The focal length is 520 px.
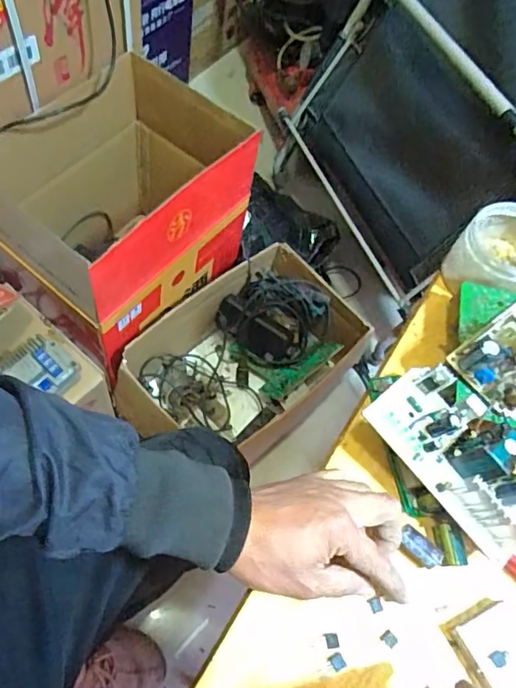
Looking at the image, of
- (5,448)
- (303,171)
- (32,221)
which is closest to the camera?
(5,448)

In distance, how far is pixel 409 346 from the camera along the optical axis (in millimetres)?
524

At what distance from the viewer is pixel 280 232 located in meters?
1.20

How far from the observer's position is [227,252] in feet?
3.44

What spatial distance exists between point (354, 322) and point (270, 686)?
71.7 cm

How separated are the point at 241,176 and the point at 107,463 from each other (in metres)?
0.65

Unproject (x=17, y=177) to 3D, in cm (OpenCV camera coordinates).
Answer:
(-40.1, -26.8, 80.3)

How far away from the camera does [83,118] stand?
0.88 meters

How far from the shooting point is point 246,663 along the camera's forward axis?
0.37 meters

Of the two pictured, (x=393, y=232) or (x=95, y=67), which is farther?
(x=393, y=232)

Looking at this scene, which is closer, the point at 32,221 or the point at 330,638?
the point at 330,638

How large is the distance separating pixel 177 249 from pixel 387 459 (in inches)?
20.36

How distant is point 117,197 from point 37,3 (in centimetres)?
45.4

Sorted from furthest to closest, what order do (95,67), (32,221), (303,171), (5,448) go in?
1. (303,171)
2. (95,67)
3. (32,221)
4. (5,448)

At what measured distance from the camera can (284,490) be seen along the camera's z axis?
0.39 metres

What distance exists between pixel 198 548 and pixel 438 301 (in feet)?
1.16

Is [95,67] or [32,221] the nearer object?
[32,221]

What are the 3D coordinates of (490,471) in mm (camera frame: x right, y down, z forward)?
(162, 97, 411)

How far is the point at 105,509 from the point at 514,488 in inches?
12.08

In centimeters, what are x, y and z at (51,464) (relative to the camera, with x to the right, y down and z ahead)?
(-12.8, 7.4, 29.4)

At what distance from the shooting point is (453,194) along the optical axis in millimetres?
936

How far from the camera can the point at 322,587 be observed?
35.8cm

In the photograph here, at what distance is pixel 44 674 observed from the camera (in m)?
0.43
